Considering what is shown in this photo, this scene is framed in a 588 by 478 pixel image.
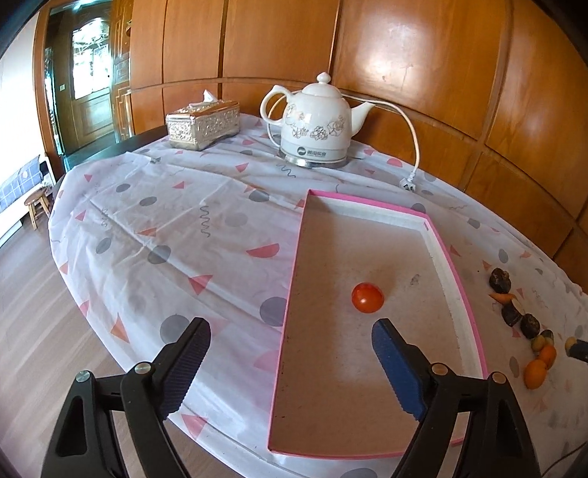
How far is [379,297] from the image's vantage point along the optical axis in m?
0.200

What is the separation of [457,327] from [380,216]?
18.9cm

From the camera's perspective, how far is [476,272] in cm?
28.3

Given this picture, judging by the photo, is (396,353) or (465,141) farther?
(465,141)

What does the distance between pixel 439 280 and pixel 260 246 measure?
0.750 ft

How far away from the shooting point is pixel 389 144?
0.500 m

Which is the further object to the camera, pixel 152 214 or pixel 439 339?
pixel 152 214

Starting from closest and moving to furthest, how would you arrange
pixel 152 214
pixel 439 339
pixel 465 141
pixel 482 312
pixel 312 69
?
pixel 439 339 → pixel 482 312 → pixel 152 214 → pixel 465 141 → pixel 312 69

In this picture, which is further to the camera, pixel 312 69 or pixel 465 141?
pixel 312 69

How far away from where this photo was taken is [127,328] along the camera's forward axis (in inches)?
6.93

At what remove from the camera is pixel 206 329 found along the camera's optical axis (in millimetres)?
99

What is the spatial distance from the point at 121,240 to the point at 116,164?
34.6 centimetres

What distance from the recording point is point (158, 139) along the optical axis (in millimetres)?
577

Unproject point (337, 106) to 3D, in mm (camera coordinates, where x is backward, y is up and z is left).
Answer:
(-395, 259, -84)

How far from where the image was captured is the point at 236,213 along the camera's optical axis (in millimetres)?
314

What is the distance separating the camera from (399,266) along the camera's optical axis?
0.857 feet

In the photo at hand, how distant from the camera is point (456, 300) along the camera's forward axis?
210mm

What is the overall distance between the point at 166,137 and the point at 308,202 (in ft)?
1.786

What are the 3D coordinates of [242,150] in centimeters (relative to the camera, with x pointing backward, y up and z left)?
(-49.3, 20.1, 11.4)

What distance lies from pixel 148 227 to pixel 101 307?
0.417ft

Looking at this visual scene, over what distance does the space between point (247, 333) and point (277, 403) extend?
0.066 metres

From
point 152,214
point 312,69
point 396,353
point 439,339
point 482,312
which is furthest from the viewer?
point 312,69

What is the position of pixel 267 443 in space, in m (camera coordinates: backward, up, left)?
(-0.094, -0.116, 0.015)
